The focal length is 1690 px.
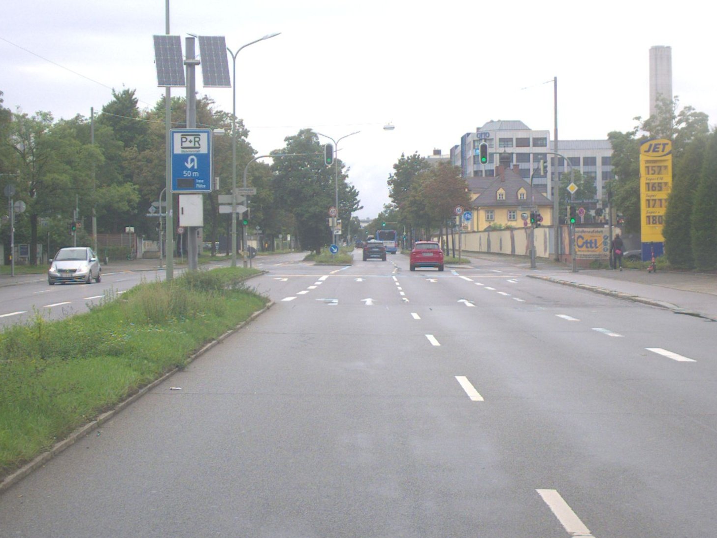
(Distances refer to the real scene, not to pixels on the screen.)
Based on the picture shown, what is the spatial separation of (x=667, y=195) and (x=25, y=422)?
67688mm

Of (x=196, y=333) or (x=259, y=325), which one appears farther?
(x=259, y=325)

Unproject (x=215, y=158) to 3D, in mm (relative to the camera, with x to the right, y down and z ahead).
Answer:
(-3376, -2587, 39890)

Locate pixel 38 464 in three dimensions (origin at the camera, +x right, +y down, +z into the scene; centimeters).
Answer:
(-204, 124, 1074)

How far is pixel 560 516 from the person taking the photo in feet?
31.1

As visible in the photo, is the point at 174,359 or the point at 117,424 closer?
the point at 117,424

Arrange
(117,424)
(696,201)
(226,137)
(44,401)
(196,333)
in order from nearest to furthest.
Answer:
(44,401)
(117,424)
(196,333)
(226,137)
(696,201)

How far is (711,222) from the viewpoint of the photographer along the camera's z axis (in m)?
63.3

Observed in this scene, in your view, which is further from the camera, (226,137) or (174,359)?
(226,137)

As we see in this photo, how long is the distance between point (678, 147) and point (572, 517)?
69.2 meters

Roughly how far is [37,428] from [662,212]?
67672 mm

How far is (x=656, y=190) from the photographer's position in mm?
77355

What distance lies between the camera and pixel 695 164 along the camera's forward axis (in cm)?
7967

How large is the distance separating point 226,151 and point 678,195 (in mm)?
41359

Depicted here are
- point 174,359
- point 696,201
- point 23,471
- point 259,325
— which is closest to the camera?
point 23,471

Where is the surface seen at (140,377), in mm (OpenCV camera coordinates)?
(-2034, 1002, 15723)

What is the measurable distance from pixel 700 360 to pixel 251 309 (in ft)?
36.6

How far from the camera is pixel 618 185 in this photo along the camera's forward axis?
262 feet

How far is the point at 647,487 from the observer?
1076 cm

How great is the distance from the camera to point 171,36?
4000 cm

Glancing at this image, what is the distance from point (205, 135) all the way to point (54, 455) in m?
28.9

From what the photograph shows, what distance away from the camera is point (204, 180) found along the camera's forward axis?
39.9 m

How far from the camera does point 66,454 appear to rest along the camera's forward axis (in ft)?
37.9
